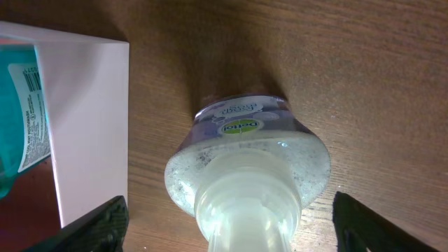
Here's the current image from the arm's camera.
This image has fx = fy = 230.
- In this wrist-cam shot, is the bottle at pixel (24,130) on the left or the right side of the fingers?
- Left
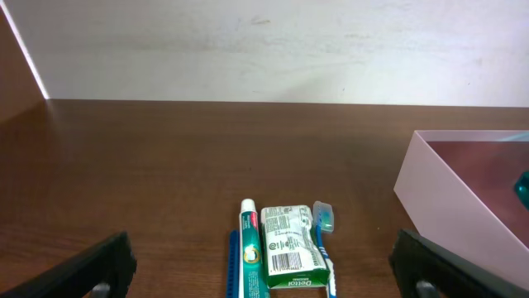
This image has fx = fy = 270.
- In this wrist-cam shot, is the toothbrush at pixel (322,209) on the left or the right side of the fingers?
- Right
